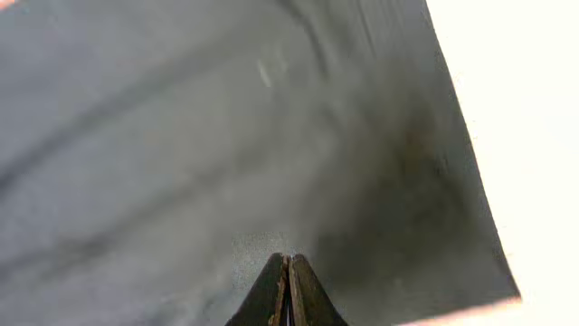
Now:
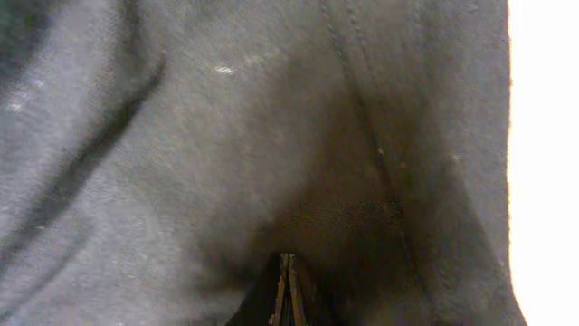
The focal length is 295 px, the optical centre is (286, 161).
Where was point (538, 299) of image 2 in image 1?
[532, 264]
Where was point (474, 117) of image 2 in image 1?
[453, 154]
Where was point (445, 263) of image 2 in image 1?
[458, 246]
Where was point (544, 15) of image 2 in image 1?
[480, 91]
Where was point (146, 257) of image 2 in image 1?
hidden
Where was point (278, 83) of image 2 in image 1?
[334, 153]
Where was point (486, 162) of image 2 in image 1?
[468, 179]
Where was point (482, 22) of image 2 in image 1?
[444, 101]
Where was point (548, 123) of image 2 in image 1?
[503, 150]
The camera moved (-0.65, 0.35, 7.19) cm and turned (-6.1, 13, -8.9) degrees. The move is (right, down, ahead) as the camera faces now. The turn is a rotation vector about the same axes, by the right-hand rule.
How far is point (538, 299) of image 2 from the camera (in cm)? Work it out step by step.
Same point in image 1: (532, 264)
Lens distortion: small
Without the rotation = (532, 264) rotated by (6.1, -13, 8.9) degrees = (417, 245)
Disparity in x = 417 - 538 = -121 px
Pixels from centre = 417 - 286 = 131 px
Depth = (focal length · move right - pixels from centre · move ahead) / disparity = (295 · (-0.65) - 131 · 7.19) / (-121) = (-191.75 - 941.89) / (-121) = -1133.64 / (-121) = 9.4 cm
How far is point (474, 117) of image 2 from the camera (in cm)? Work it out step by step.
Same point in image 1: (453, 154)
Lens distortion: small
Without the rotation = (453, 154) rotated by (6.1, -13, 8.9) degrees = (376, 143)
Disparity in x = 376 - 474 = -98 px
Pixels from centre = 376 - 286 = 90 px
Depth = (focal length · move right - pixels from centre · move ahead) / disparity = (295 · (-0.65) - 90 · 7.19) / (-98) = (-191.75 - 647.1) / (-98) = -838.85 / (-98) = 8.6 cm
